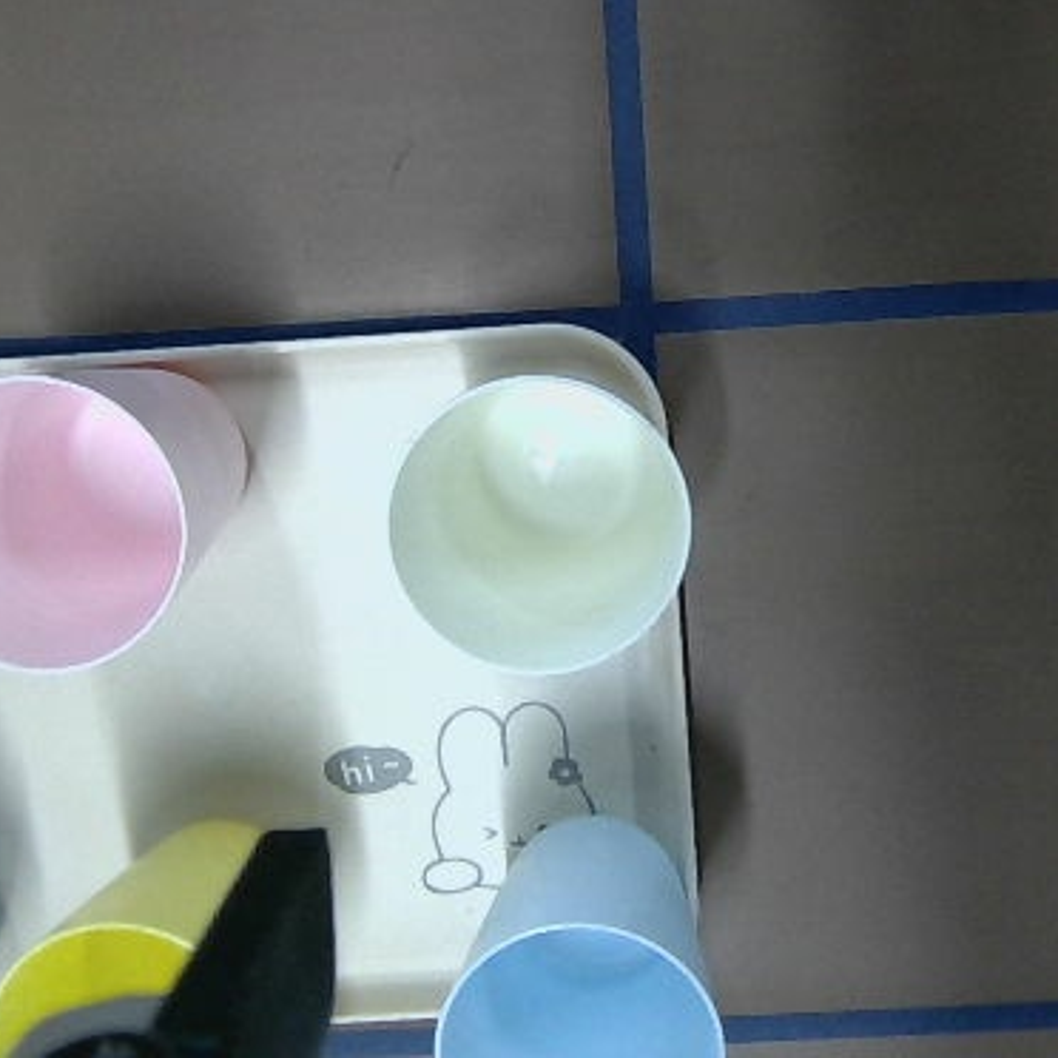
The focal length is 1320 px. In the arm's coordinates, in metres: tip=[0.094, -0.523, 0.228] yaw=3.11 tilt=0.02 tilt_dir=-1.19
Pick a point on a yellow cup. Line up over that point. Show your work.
Yellow cup: at (172, 894)
Where the gripper would land: (698, 488)
Offset right in the image ≈ -0.150 m
Offset up in the image ≈ -0.102 m
Image right, in the arm's axes = (cos(yaw), sin(yaw)) = (cos(3.11), sin(3.11)) = (-1.000, 0.032)
Image up, in the arm's axes = (-sin(yaw), cos(yaw)) = (-0.032, -1.000)
Move = offset right × image right + offset up × image up = -0.150 × (-1.000, 0.032) + (-0.102) × (-0.032, -1.000) = (0.153, 0.097) m
Goal = tip + move = (0.094, -0.523) + (0.153, 0.097) = (0.247, -0.426) m
Distance to move = √(0.153² + 0.097²) = 0.181 m
Lined up before the move (within 0.02 m)? 0.181 ≥ 0.02, so no
